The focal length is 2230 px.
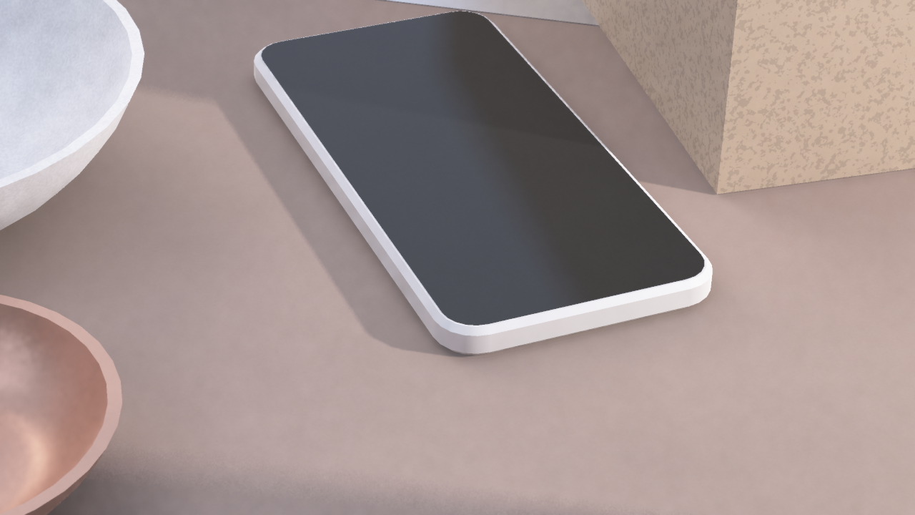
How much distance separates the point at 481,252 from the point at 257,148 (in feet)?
0.274

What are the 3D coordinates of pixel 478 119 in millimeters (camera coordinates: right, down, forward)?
(6, -36, 585)

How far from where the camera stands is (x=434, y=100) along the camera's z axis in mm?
592

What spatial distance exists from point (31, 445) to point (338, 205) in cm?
12.1

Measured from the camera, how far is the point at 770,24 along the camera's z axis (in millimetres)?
547

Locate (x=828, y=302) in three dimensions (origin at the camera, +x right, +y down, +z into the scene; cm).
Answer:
(8.9, 1.1, 53.4)

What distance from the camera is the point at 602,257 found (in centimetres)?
53.2

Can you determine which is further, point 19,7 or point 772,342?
point 19,7

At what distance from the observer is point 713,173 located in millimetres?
572

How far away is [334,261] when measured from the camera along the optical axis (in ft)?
1.780

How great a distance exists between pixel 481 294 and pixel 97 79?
0.122 metres

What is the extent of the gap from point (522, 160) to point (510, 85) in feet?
0.127

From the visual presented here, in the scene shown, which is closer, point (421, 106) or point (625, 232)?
point (625, 232)

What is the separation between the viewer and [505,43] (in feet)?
2.034

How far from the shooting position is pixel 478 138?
57.7 centimetres

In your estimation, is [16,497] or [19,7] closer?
[16,497]

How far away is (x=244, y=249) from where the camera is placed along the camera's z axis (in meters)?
0.546

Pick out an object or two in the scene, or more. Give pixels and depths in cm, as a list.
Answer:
- phone (478, 183): 55.8 cm
